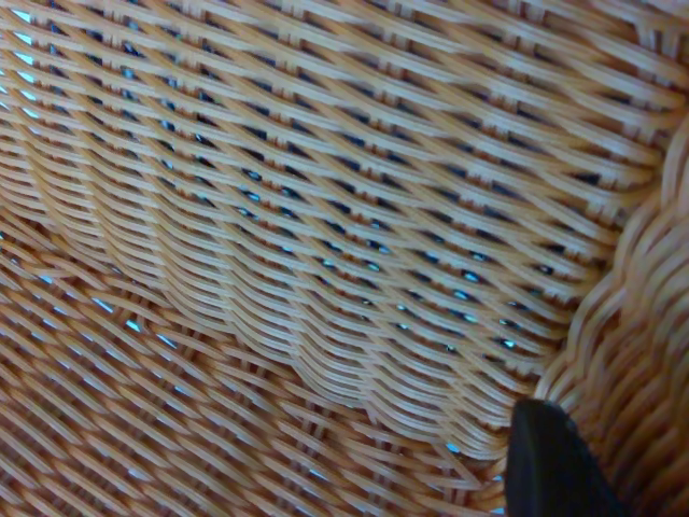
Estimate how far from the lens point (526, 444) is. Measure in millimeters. 108 mm
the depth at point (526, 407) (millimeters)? 118 mm
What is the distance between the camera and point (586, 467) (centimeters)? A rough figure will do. 10 cm
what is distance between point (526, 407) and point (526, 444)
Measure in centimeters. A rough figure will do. 1 cm
